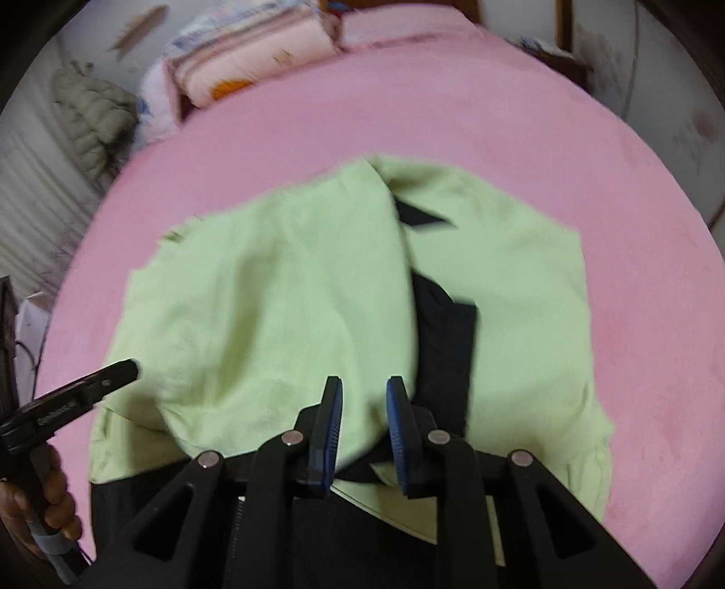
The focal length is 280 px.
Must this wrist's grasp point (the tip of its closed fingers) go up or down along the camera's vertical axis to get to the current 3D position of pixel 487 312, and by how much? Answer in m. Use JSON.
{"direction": "up", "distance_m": 0.035}

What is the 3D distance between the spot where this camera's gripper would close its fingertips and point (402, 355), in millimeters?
45

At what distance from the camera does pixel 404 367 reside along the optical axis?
16.4 cm

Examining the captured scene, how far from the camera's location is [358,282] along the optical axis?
0.194m

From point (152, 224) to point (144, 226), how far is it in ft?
0.130

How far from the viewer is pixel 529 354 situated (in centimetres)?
16.4

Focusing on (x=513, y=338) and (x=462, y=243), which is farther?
(x=462, y=243)

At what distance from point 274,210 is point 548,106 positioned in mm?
518

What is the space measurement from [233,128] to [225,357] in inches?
23.79

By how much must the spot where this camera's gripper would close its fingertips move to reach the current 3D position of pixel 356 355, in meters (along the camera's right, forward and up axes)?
(-0.006, 0.048, 0.008)

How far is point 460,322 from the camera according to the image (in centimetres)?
18.5

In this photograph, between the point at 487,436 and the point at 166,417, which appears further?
the point at 166,417

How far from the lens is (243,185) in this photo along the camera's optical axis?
35.8 cm

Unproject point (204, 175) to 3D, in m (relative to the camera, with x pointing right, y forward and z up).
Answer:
(-0.306, 0.425, 0.259)

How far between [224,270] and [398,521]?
0.228 metres

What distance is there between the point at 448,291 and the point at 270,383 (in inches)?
5.79

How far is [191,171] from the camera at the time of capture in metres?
0.457

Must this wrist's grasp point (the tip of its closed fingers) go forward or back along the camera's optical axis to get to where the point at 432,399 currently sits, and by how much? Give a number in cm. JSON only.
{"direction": "forward", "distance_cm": 3.7}

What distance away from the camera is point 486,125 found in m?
0.311

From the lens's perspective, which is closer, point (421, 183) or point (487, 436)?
point (487, 436)

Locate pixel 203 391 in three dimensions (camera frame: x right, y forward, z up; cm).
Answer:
(-12.7, 18.8, -6.4)

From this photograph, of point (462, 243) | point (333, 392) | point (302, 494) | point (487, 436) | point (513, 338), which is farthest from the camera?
point (462, 243)

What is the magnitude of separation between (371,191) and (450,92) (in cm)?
38.3

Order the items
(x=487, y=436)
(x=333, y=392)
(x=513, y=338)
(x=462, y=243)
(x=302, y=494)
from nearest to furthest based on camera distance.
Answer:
(x=302, y=494)
(x=333, y=392)
(x=487, y=436)
(x=513, y=338)
(x=462, y=243)

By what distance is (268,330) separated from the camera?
209mm

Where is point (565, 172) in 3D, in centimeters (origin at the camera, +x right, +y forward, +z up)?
(24.6, 24.3, 16.8)

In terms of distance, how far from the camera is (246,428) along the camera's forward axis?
0.568ft
